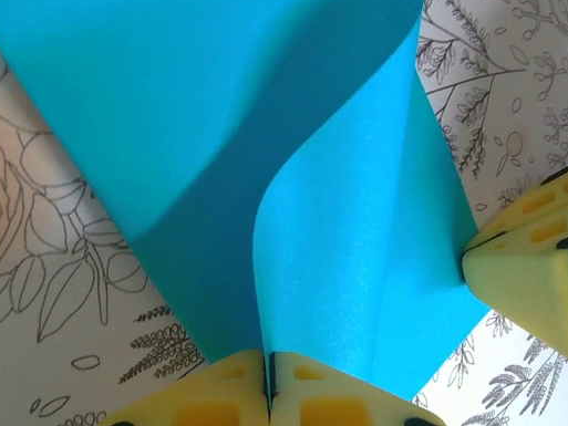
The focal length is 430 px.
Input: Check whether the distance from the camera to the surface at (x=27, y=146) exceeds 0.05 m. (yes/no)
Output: Yes.
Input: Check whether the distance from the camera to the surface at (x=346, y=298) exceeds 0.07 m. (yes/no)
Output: Yes.
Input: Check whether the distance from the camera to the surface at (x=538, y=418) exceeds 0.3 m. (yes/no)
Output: No.
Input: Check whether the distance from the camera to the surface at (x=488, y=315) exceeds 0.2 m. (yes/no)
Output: No.
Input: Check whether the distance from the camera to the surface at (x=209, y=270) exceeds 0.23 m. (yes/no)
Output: No.
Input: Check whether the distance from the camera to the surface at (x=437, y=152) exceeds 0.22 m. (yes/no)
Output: No.
